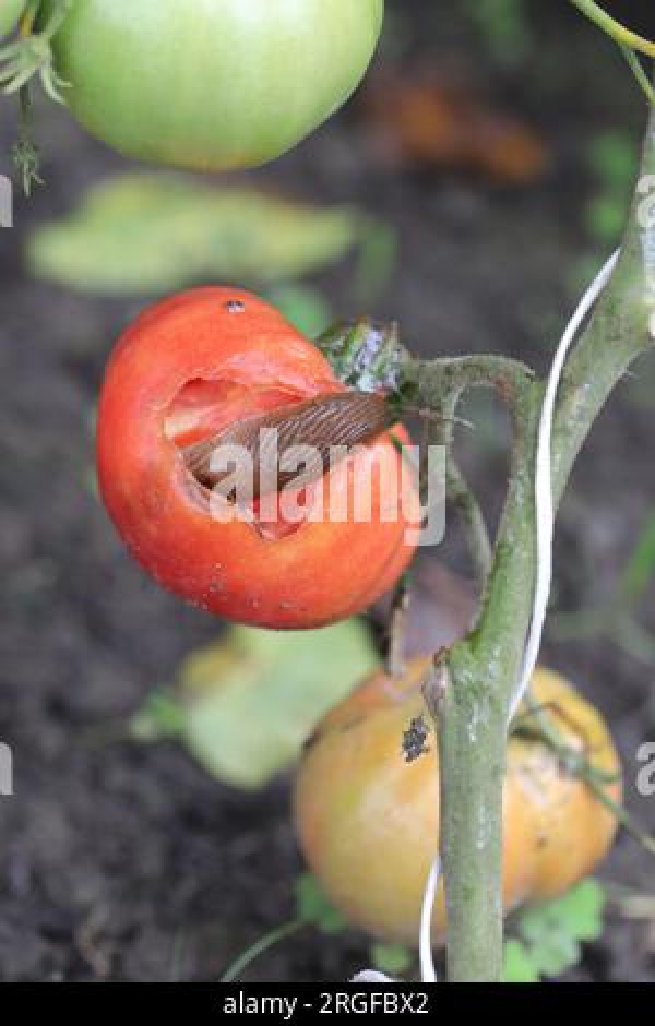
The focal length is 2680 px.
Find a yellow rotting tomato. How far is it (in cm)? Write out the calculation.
Location: (400, 804)
Edge pixels: (295, 817), (618, 786)
Span in pixels = sqrt((618 - 295)^2 + (817 - 786)^2) = 324 px
Real span ≈ 7.8 cm
Distance from the camera = focal length * real span / span in pixels = 2680 * 7.8 / 324 = 64.5 cm
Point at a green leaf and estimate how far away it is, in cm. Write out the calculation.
Location: (188, 236)
Edge pixels: (31, 241), (363, 232)
Span in pixels = sqrt((363 - 31)^2 + (241 - 232)^2) = 332 px
Real span ≈ 12.3 cm
Distance from the camera = focal length * real span / span in pixels = 2680 * 12.3 / 332 = 99.3 cm
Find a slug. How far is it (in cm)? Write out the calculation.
Location: (289, 435)
Edge pixels: (191, 472), (389, 411)
Span in pixels = sqrt((389 - 191)^2 + (472 - 411)^2) = 207 px
Real span ≈ 4.3 cm
Distance from the camera = focal length * real span / span in pixels = 2680 * 4.3 / 207 = 55.7 cm
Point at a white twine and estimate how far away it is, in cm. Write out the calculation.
Location: (544, 559)
Edge pixels: (433, 979), (616, 252)
Span in pixels = sqrt((616 - 433)^2 + (979 - 252)^2) = 750 px
Real span ≈ 15.4 cm
Distance from the camera = focal length * real span / span in pixels = 2680 * 15.4 / 750 = 55.0 cm
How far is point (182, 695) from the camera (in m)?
0.79
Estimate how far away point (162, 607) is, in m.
0.83
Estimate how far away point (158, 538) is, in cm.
55.9
